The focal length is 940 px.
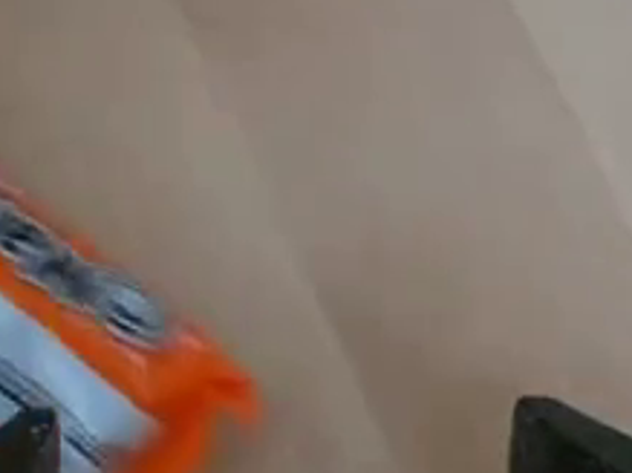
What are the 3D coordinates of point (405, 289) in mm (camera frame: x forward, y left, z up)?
(151, -14, -9)

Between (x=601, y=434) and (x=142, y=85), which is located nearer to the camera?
(x=601, y=434)

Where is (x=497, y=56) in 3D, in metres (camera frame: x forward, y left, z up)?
(0.154, -0.028, 0.028)

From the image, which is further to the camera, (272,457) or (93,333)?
(272,457)

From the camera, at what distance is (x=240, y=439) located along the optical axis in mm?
148

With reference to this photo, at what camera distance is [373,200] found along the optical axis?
0.152m

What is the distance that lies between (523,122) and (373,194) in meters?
0.026

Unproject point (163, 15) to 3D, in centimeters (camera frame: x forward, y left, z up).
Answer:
(15.4, 2.5, 3.6)

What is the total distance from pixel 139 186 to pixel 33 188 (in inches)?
0.70

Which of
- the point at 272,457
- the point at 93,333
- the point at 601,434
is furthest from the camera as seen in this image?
the point at 272,457

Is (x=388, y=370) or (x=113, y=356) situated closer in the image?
(x=113, y=356)

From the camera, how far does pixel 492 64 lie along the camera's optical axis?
15.4 cm

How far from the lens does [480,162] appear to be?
15.2 centimetres

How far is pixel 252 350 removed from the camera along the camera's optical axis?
14.9cm

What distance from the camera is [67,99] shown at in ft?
0.500

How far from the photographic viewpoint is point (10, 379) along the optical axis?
120mm

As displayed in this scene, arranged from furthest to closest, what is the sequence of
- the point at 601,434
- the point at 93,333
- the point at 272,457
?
the point at 272,457 → the point at 93,333 → the point at 601,434

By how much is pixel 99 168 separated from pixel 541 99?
0.231 feet

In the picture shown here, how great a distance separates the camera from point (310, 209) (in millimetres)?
151

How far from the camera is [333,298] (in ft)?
0.493

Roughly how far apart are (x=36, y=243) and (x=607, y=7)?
9.5 centimetres

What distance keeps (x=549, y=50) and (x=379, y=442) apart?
0.219 ft
